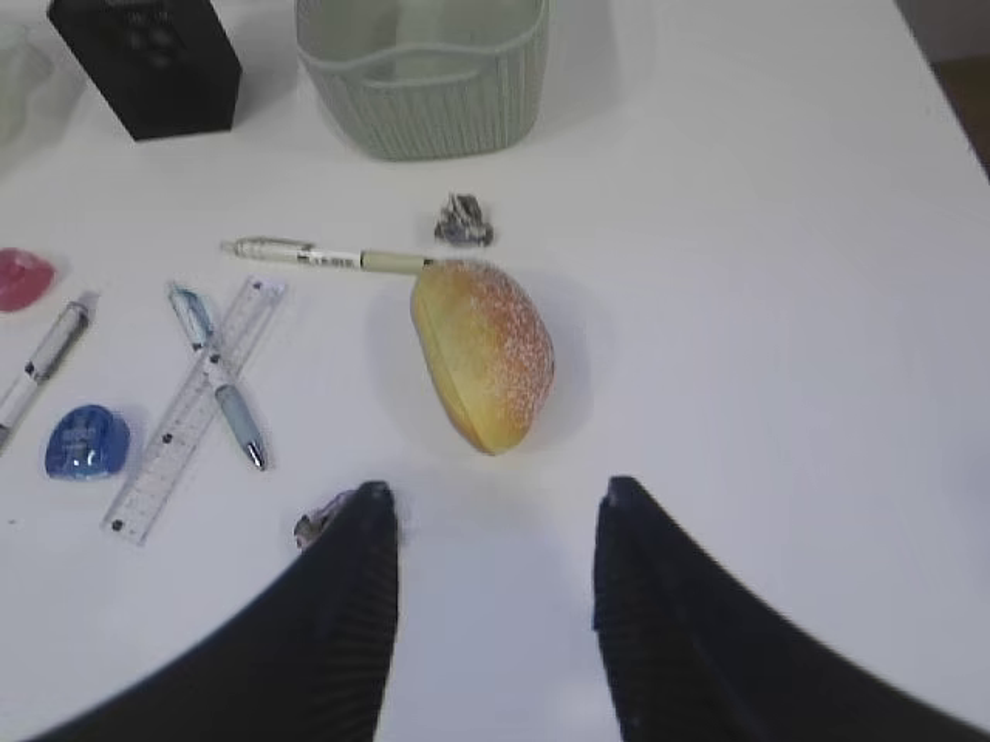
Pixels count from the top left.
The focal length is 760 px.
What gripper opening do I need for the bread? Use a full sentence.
The bread has a width of 59 millimetres.
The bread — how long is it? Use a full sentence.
Based on the photo, the length of the bread is estimated at 97 millimetres.
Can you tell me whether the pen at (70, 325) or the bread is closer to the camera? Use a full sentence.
Comparing how far the pen at (70, 325) and the bread are from the camera, the nearer is the bread.
